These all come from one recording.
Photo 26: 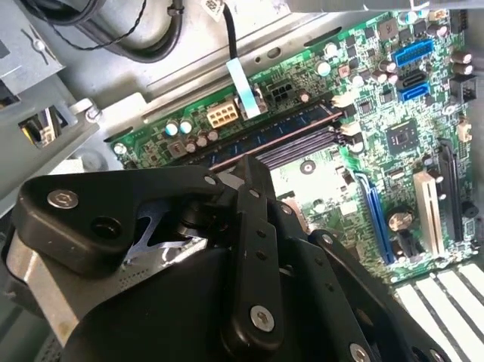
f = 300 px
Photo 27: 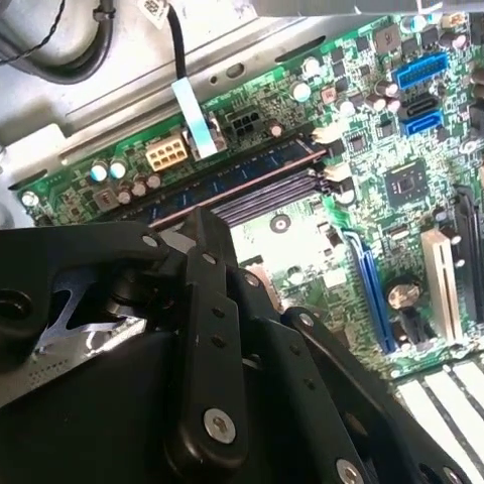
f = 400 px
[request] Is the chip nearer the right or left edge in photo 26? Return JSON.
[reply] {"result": "right"}
